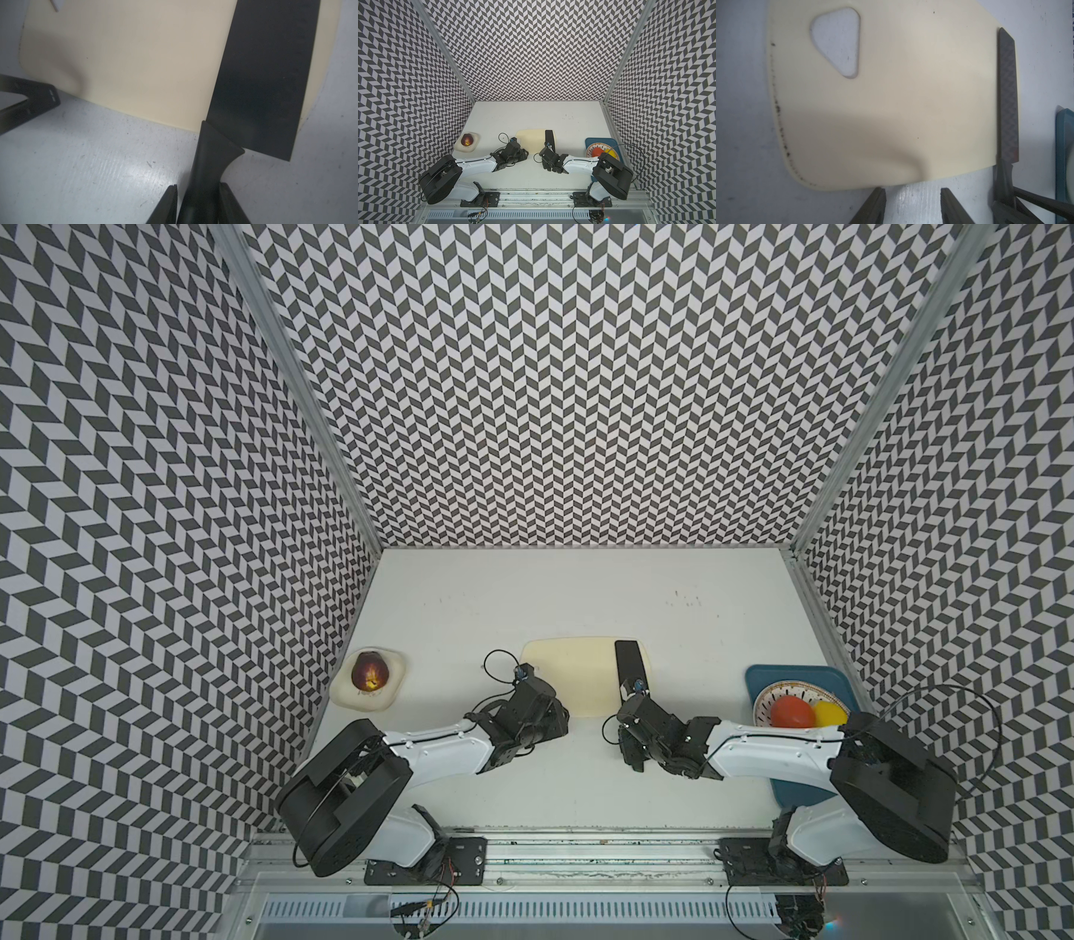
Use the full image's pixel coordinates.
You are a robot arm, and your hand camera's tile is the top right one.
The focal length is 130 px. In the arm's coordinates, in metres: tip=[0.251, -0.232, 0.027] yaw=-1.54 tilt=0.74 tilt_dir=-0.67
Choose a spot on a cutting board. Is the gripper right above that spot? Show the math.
Cutting board: pixel (890, 96)
Spot straight below the gripper: (892, 179)
Gap right in the image ≈ -0.003 m
Gap up in the image ≈ 0.063 m
Image right, in the arm's axes = (cos(yaw), sin(yaw)) = (cos(-1.54), sin(-1.54)) = (0.031, -1.000)
Image up, in the arm's axes = (-sin(yaw), cos(yaw)) = (1.000, 0.031)
Move = gap right · image right + gap up · image up = -0.003 · (0.031, -1.000) + 0.063 · (1.000, 0.031) = (0.063, 0.005) m
Goal = tip + move = (0.251, -0.232) + (0.063, 0.005) = (0.314, -0.227) m
Length of the move = √(0.063² + 0.005²) = 0.063 m
Lined up (within 0.02 m)? 0.063 ≥ 0.02, so no
